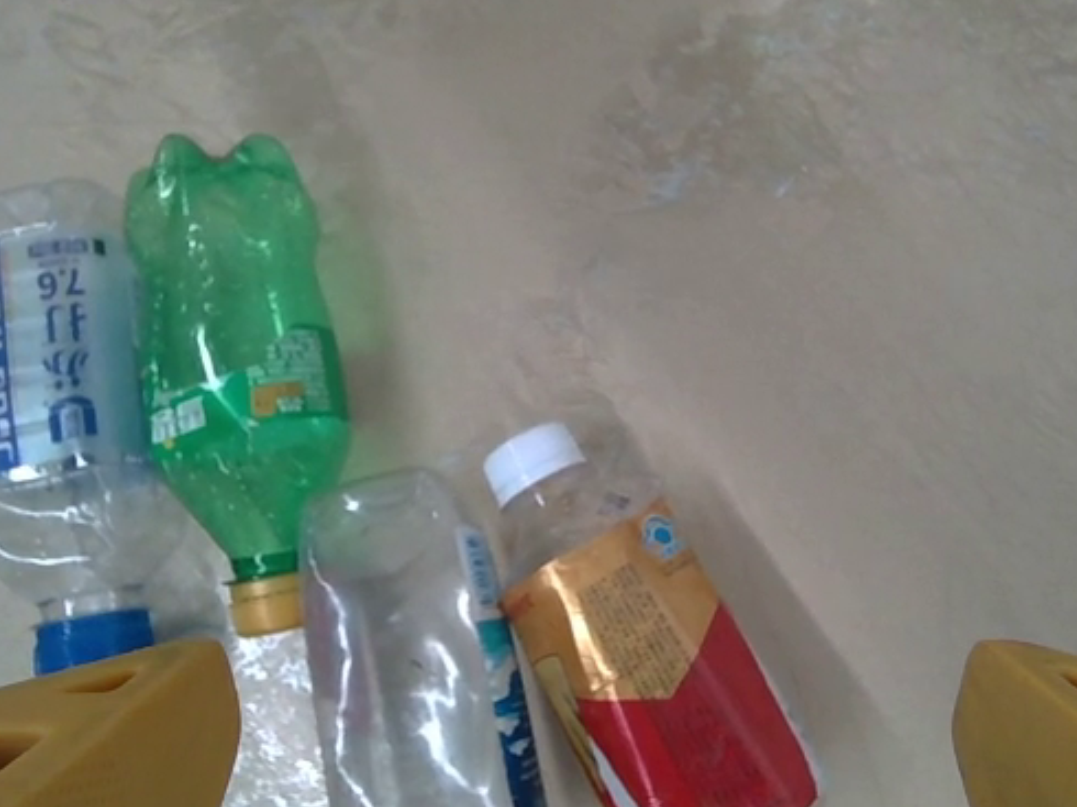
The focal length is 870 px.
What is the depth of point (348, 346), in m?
0.322
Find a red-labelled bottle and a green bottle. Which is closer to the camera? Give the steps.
Red-labelled bottle: at (660, 704), depth ≈ 22.7 cm
Green bottle: at (231, 341), depth ≈ 26.6 cm
Comparison: 22.7 < 26.6
Closer to the camera: red-labelled bottle
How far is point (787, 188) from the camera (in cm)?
32.8
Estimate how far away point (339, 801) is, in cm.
23.5
